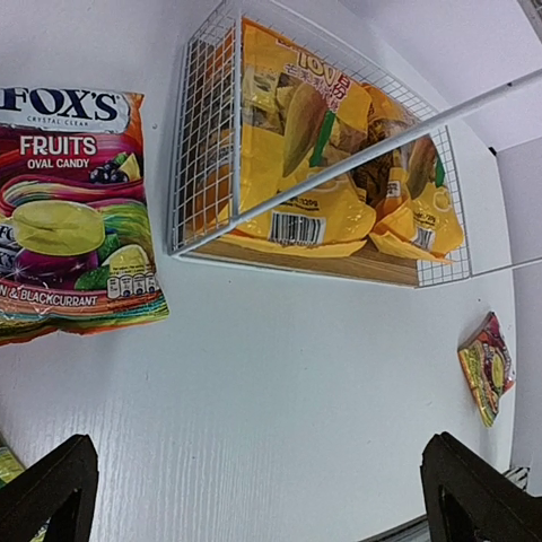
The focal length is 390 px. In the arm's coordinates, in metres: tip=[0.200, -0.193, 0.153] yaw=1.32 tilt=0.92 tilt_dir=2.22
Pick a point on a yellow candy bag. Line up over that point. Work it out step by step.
Yellow candy bag: pixel (403, 181)
Spot straight below the gripper: (100, 396)
Offset right in the picture ≈ 0.206 m
Offset up in the picture ≈ 0.168 m
Picture right, in the arm's axes = (cos(yaw), sin(yaw)) = (cos(1.32), sin(1.32)) = (0.248, 0.969)
Picture up, in the arm's axes = (-sin(yaw), cos(yaw)) = (-0.969, 0.248)
Move = offset right × picture right + offset up × picture up = 0.206 × (0.248, 0.969) + 0.168 × (-0.969, 0.248) = (-0.112, 0.241) m
New position = tip + move = (0.200, -0.193) + (-0.112, 0.241) = (0.088, 0.048) m
Distance to move = √((-0.112)² + 0.241²) = 0.266 m
Already lined up (within 0.02 m)? 0.266 ≥ 0.02, so no
